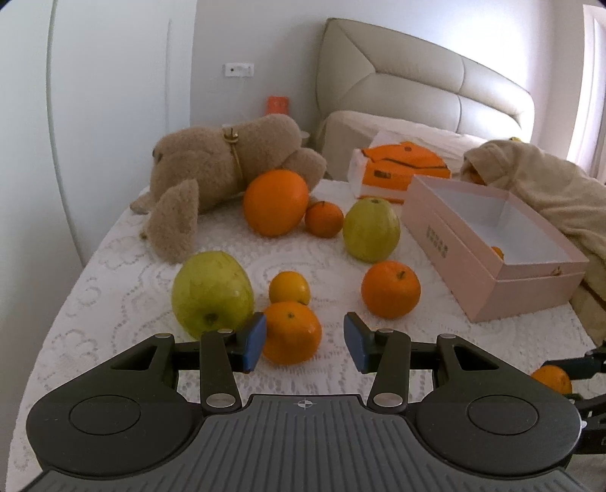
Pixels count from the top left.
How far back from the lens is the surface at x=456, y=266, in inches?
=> Approximately 9 in.
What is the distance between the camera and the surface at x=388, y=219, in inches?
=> Around 10 in.
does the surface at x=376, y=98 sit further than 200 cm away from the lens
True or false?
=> false
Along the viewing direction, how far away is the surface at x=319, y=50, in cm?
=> Roughly 132 cm.
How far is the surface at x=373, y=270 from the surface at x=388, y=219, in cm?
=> About 7 cm.
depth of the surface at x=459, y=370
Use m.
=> 0.07 m, roughly.
